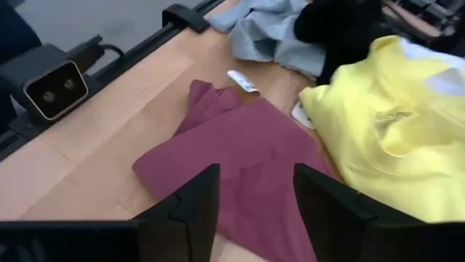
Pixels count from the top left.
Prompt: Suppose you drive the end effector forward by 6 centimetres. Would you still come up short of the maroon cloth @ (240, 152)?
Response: yes

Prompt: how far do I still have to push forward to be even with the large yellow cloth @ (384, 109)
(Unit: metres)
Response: 0.14 metres more.

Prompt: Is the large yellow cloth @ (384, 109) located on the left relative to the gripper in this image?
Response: no

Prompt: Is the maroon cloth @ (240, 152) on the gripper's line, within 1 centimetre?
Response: no

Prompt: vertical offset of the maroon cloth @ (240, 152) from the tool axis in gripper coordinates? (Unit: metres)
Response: Shift 0.03 metres down.

